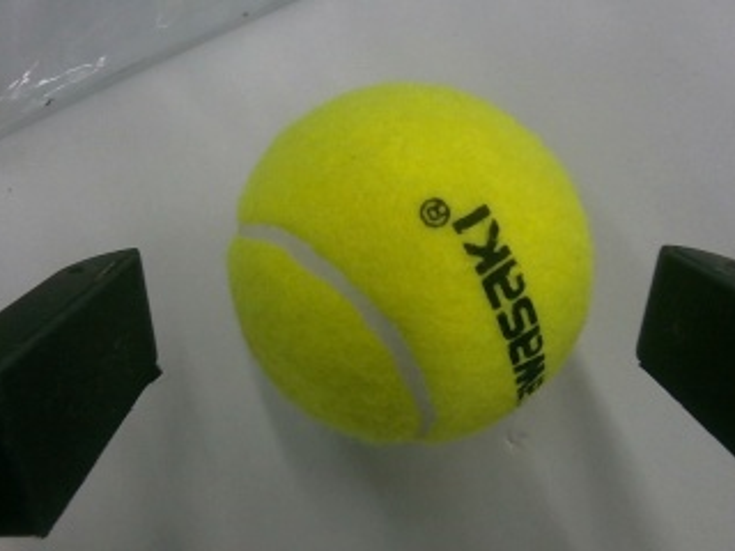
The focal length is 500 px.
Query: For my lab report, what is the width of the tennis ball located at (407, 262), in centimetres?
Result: Close to 6.0 cm.
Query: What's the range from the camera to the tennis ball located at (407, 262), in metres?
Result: 0.070 m.
